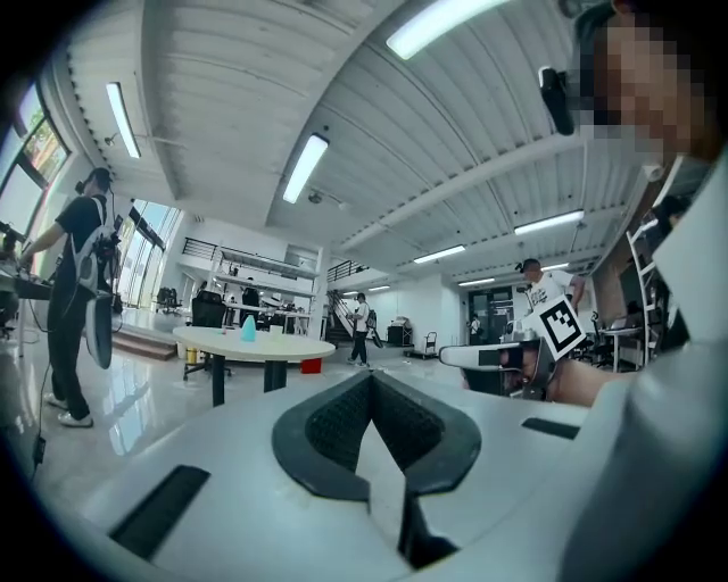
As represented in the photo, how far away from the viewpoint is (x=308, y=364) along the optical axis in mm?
2762

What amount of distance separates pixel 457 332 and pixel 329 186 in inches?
237.83

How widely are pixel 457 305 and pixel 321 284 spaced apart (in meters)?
4.968

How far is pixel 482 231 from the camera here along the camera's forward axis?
3.100 metres

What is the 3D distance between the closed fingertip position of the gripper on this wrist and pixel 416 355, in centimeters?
591.5

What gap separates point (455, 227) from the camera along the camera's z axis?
10.365ft

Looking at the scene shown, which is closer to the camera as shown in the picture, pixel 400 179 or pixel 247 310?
pixel 400 179

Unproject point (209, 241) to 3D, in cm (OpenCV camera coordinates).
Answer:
(-725.9, -219.1, 615.7)

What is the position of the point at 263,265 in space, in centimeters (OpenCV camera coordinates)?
(-205.1, -46.4, 309.2)

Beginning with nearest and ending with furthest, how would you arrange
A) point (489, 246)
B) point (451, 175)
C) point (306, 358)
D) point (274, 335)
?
point (306, 358), point (274, 335), point (451, 175), point (489, 246)

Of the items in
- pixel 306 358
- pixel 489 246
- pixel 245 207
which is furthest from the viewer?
pixel 489 246

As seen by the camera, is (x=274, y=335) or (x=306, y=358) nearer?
(x=306, y=358)

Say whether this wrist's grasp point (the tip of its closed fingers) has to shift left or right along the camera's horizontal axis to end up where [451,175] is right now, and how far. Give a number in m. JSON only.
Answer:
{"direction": "right", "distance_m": 1.166}

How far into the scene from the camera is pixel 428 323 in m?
5.520

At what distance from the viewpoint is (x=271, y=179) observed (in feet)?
7.302

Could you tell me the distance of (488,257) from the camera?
4.191m

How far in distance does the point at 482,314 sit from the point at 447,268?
7.681 ft

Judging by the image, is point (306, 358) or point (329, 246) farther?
point (329, 246)

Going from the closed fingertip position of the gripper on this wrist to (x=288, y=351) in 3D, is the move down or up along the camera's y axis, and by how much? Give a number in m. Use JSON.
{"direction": "down", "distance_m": 0.242}

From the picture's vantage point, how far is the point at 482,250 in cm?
367.5

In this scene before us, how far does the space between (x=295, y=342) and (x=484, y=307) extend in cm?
671.6

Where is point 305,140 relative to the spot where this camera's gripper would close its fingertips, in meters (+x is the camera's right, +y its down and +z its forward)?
(-0.734, -1.820, 1.483)

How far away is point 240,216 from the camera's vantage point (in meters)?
2.964

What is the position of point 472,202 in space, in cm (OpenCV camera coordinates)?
(176.3, -143.1, 241.1)

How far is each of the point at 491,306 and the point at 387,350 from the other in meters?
4.243

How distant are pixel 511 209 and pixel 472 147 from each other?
1554 mm

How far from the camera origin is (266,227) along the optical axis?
3.311 metres
